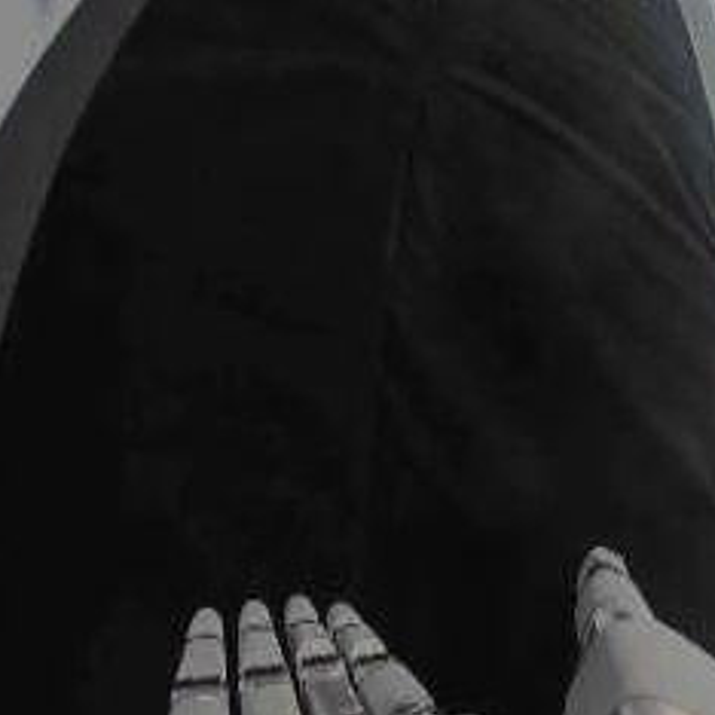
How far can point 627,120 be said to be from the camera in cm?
116.9

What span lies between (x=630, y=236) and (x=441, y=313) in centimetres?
68.2

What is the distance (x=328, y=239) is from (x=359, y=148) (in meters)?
0.187

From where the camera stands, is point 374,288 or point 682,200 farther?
point 682,200

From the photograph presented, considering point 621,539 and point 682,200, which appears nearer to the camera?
point 621,539

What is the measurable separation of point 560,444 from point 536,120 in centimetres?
71.6

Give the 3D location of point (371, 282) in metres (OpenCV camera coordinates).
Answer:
(0.023, -0.108, 0.749)

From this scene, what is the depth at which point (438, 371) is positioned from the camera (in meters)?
0.741

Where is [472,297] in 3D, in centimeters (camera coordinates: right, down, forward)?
(22.3, -9.9, 80.4)

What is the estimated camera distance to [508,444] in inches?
28.85

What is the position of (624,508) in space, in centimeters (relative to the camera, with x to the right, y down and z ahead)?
(59.5, 25.2, 76.0)

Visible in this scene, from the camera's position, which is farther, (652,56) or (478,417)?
(652,56)

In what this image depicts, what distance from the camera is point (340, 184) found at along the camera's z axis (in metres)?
0.781

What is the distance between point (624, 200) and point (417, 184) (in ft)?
2.248

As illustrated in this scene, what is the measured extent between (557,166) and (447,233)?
0.423 metres

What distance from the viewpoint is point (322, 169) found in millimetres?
771

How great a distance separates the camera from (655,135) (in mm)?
1208

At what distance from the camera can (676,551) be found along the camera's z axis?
2.502 ft

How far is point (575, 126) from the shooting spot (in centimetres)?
106.1

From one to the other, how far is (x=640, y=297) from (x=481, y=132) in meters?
0.547

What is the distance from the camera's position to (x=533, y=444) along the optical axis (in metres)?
0.746
